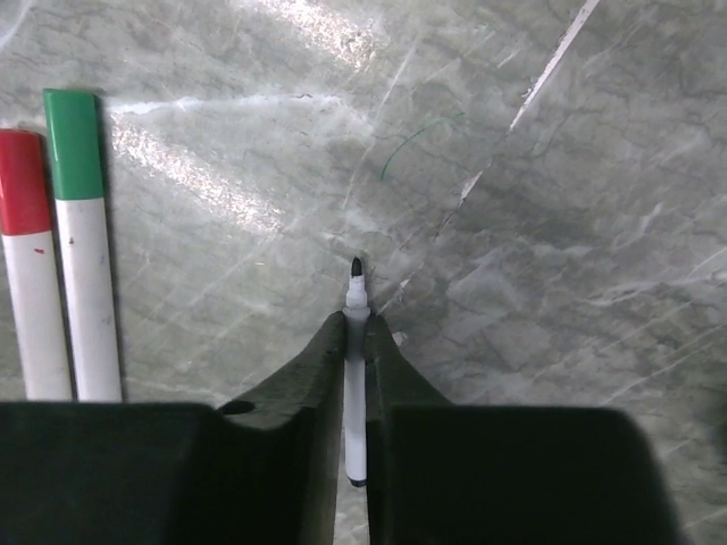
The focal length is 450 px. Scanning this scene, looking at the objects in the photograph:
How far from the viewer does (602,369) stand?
0.514 ft

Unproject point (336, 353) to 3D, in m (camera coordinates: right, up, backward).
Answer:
(-0.008, -0.020, -0.108)

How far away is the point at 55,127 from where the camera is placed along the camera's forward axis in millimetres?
124

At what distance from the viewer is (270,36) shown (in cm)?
12.4

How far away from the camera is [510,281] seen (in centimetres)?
14.6

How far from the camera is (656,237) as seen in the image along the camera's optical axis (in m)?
0.14

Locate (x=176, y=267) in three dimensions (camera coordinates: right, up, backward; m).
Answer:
(-0.065, 0.001, -0.147)

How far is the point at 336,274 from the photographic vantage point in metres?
0.15

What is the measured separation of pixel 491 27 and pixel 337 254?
3.11 inches

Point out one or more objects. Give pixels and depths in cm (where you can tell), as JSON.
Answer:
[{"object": "slim white pen", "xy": [357, 386]}, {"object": "green-ended pen", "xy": [85, 261], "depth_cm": 13.8}, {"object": "red-ended pen", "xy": [32, 295], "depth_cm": 14.6}]

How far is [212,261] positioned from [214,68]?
0.192 feet

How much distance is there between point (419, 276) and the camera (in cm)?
14.7

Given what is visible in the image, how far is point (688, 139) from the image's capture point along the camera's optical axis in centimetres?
13.0

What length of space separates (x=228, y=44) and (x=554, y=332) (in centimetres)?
13.6

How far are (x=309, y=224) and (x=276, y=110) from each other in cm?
3.5

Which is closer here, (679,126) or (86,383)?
(679,126)

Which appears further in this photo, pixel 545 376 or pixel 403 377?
pixel 545 376

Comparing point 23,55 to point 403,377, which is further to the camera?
point 23,55
